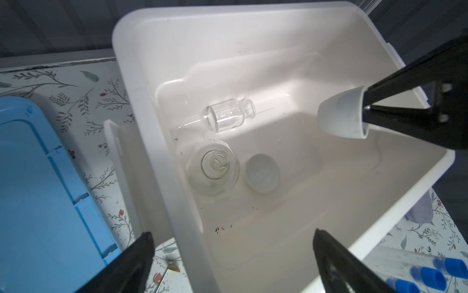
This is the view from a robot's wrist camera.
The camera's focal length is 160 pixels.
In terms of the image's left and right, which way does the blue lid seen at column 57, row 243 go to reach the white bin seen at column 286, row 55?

Right

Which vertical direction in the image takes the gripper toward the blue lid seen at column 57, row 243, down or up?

Down

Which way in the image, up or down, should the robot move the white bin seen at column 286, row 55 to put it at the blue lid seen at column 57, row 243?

Down

